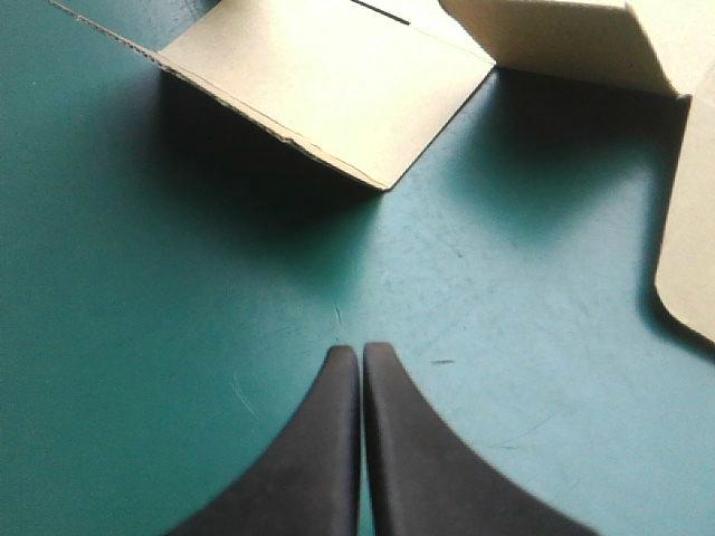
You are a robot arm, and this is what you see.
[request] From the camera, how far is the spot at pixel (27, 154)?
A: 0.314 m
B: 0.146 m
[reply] A
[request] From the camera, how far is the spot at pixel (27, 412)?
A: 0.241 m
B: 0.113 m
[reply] A
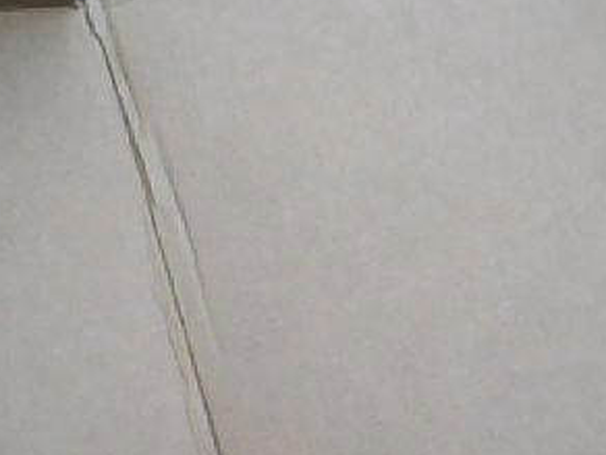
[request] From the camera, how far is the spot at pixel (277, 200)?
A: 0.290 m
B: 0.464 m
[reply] A
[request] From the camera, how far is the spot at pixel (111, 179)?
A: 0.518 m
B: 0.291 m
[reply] B
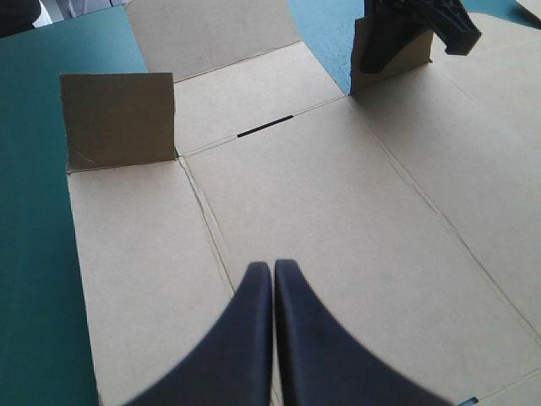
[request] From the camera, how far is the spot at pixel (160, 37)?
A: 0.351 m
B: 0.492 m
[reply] B
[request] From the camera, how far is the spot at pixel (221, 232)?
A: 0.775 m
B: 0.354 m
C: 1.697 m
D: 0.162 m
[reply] B
